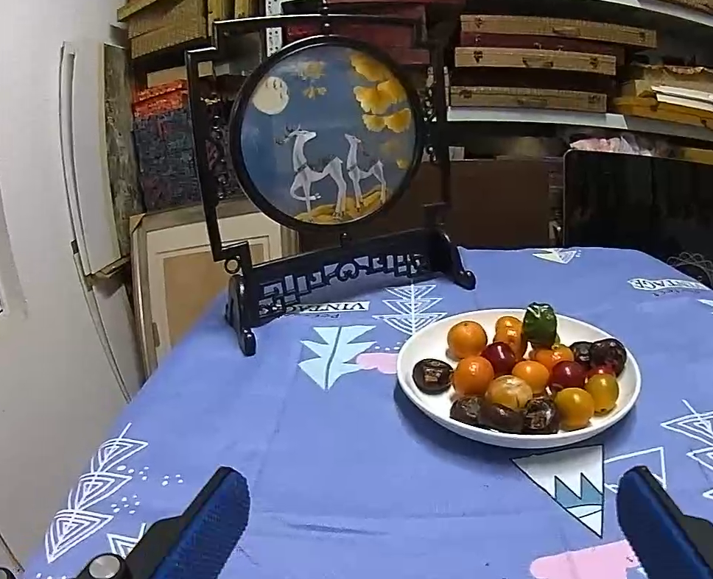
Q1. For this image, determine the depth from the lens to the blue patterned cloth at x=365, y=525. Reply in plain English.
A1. The photo places the blue patterned cloth at x=365, y=525 at a depth of 31.0cm.

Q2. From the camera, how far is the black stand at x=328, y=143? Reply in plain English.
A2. Seen from the camera, the black stand at x=328, y=143 lies at a depth of 66.1cm.

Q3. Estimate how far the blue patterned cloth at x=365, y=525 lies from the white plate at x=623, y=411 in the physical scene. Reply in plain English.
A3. Straight-line distance, the white plate at x=623, y=411 to the blue patterned cloth at x=365, y=525: 24.6cm.

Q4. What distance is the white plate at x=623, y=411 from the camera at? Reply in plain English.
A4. The distance from the camera to the white plate at x=623, y=411 is 34.1cm.

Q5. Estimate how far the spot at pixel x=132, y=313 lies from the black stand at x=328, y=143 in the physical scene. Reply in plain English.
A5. Straight-line distance, the black stand at x=328, y=143 to the spot at pixel x=132, y=313: 133.1cm.

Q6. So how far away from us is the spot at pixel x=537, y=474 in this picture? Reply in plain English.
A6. The spot at pixel x=537, y=474 appears at a camera distance of 33.4cm.

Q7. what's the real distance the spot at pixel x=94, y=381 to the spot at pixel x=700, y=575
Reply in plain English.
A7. Taking depth into account, the spot at pixel x=94, y=381 and the spot at pixel x=700, y=575 are 168.3cm apart.

